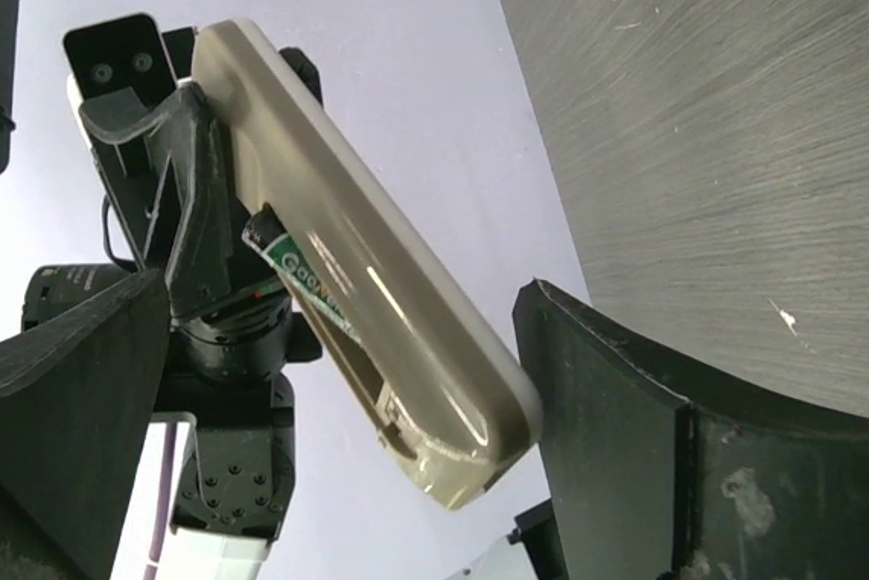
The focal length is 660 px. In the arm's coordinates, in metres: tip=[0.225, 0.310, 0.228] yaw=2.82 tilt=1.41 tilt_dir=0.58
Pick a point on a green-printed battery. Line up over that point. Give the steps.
Green-printed battery: pixel (268, 239)
Where the gripper would land: (341, 294)
Error right in the image ≈ -0.014 m
Error up in the image ≈ -0.009 m, after correcting for the viewing angle (in raw pixels, the point is above the landing spot)
Image right, in the arm's axes = (cos(yaw), sin(yaw)) = (cos(2.82), sin(2.82)) = (-0.949, 0.316)
Image up, in the arm's axes = (-sin(yaw), cos(yaw)) = (-0.316, -0.949)
Move = error right × image right + error up × image up = -0.014 × (-0.949, 0.316) + (-0.009) × (-0.316, -0.949) = (0.016, 0.004) m
New position = tip + move = (0.225, 0.310) + (0.016, 0.004) = (0.241, 0.314) m
Distance to move = √(0.016² + 0.004²) = 0.016 m
Lined up already (within 0.02 m)? 0.016 < 0.02, so yes
